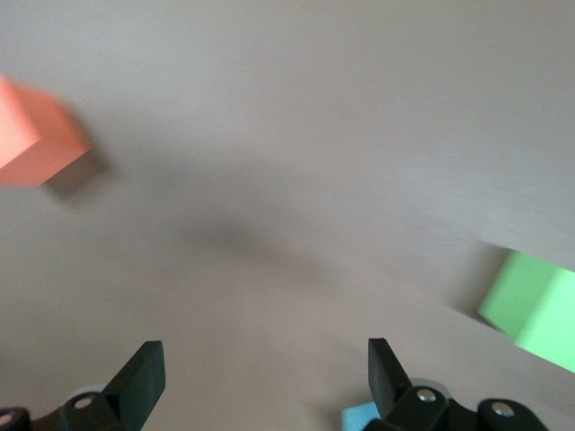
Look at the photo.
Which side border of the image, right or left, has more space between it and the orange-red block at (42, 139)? right
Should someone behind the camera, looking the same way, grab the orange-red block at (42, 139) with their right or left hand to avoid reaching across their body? left
